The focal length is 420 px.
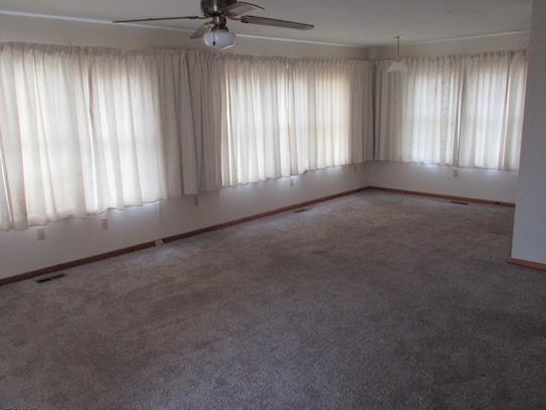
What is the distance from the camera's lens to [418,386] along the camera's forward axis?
2.49 metres

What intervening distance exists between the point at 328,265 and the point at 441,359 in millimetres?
1768

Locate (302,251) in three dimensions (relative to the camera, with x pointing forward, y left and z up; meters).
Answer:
(4.85, -0.33, -0.52)

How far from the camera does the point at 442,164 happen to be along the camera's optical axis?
7.20 metres

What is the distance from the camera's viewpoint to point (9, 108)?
12.5ft

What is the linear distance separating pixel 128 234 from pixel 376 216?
3.49m

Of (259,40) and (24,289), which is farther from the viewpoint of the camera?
(259,40)

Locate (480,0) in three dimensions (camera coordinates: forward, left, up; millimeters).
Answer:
(4001, -1941, 1917)

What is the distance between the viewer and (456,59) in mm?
6630

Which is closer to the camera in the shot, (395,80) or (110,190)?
(110,190)

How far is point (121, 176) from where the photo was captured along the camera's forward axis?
15.3ft

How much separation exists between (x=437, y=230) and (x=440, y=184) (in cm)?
209

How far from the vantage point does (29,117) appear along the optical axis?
3.94 m

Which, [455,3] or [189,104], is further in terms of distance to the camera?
[189,104]

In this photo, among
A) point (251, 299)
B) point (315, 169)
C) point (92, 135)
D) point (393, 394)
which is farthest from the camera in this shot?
point (315, 169)

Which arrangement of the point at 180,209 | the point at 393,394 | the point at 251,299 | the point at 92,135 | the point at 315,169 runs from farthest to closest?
the point at 315,169
the point at 180,209
the point at 92,135
the point at 251,299
the point at 393,394

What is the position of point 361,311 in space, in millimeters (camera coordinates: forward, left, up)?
(3409, -699, -845)

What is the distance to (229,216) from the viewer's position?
594cm

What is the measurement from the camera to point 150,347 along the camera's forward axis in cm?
294

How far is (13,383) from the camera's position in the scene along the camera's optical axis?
258 centimetres

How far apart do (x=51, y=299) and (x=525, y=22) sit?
6.14 m

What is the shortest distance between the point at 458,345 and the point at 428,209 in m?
4.00

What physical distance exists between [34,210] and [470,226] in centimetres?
519
